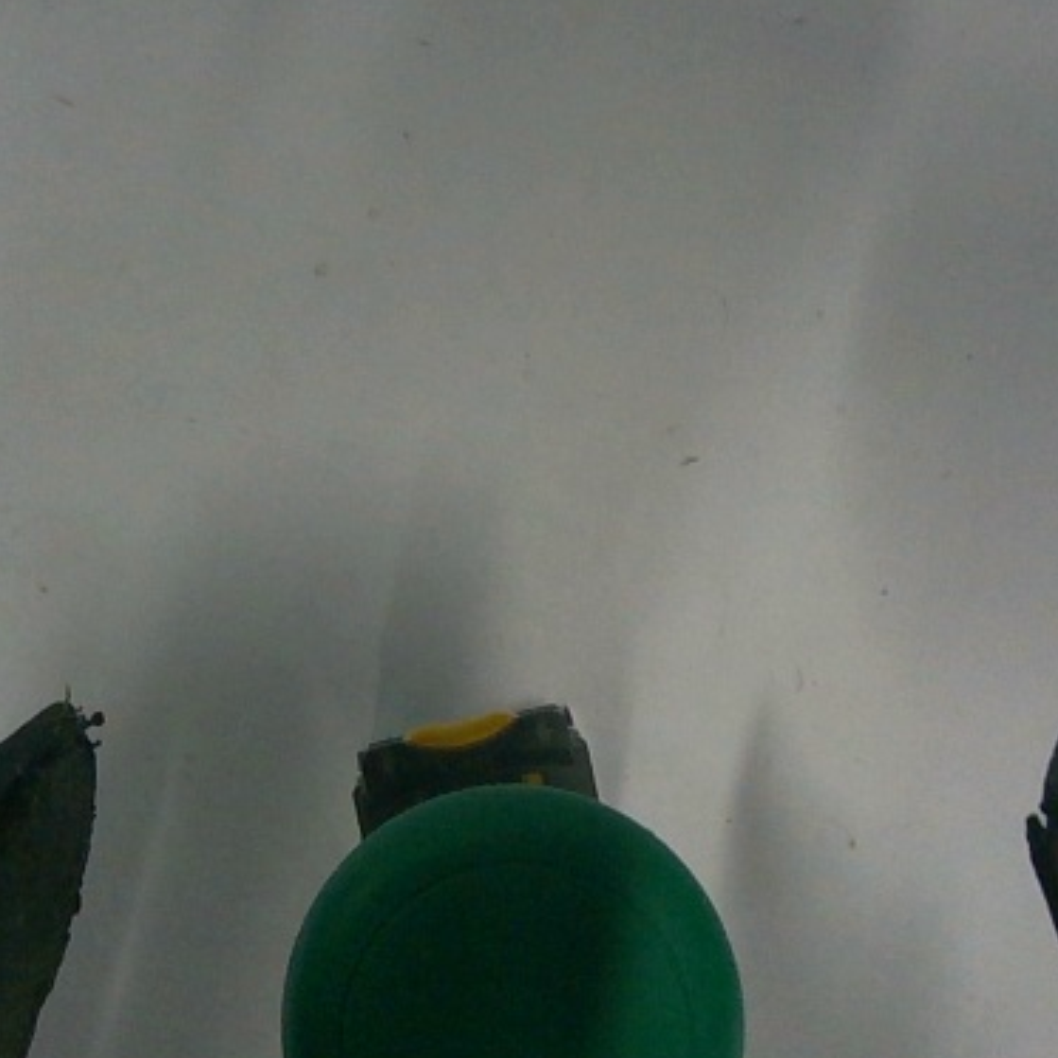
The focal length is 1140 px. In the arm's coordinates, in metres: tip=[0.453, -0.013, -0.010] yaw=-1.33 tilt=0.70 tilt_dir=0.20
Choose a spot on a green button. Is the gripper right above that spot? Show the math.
Green button: pixel (511, 979)
Where the gripper would land: (510, 723)
Error right in the picture: about -0.006 m
Error up in the picture: about -0.018 m
Picture right, in the arm's axes = (cos(yaw), sin(yaw)) = (cos(-1.33), sin(-1.33)) = (0.238, -0.971)
Picture up, in the arm's axes = (-sin(yaw), cos(yaw)) = (0.971, 0.238)
Move = error right * picture right + error up * picture up = -0.006 * (0.238, -0.971) + (-0.018) * (0.971, 0.238) = (-0.019, 0.002) m
New position = tip + move = (0.453, -0.013) + (-0.019, 0.002) = (0.434, -0.011) m
Distance to move = sqrt((-0.019)^2 + 0.002^2) = 0.019 m
Lined up (within 0.02 m)? 0.019 < 0.02, so yes
